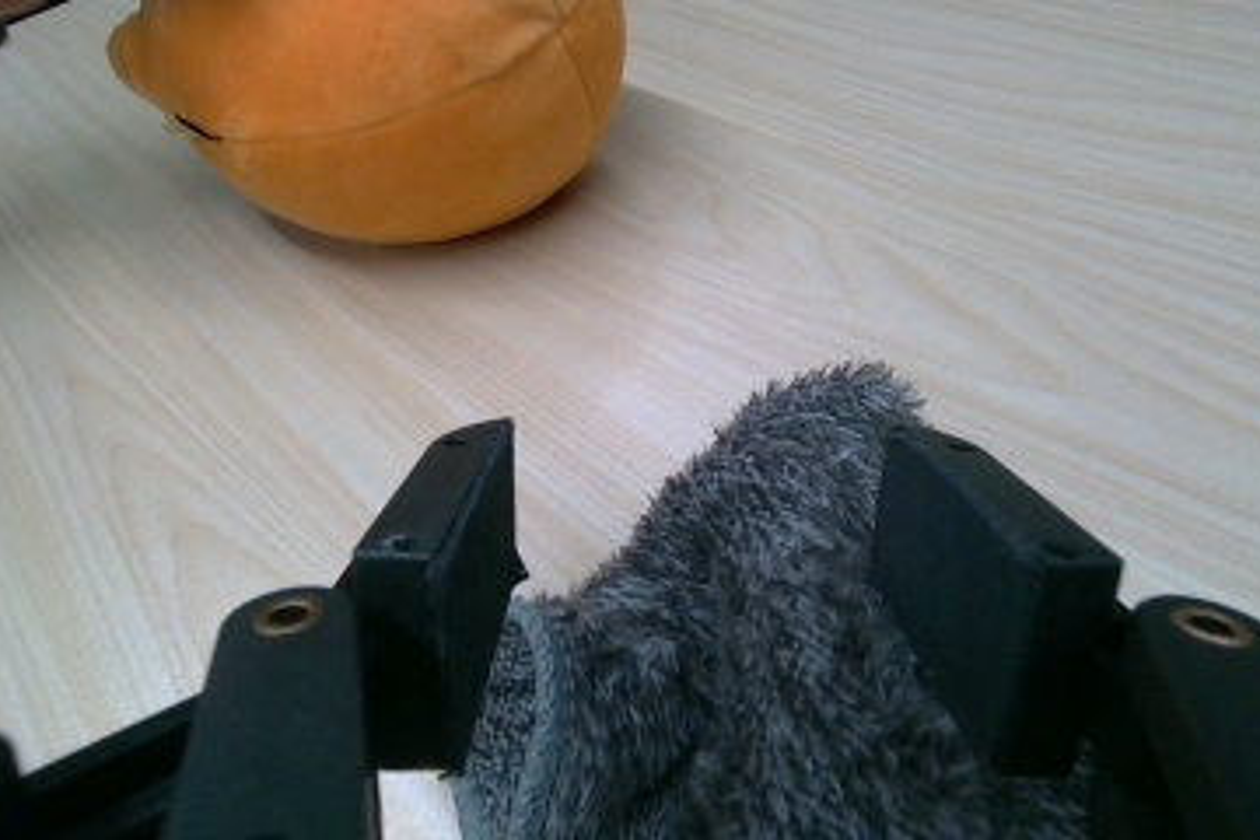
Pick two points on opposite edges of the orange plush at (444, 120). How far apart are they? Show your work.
Real span ≈ 12.9 cm
Opposite edges: (176, 120), (607, 120)
Span in the image = 607 − 176 = 431 px
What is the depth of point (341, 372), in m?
0.219
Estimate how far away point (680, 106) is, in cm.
28.6
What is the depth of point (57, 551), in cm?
19.2
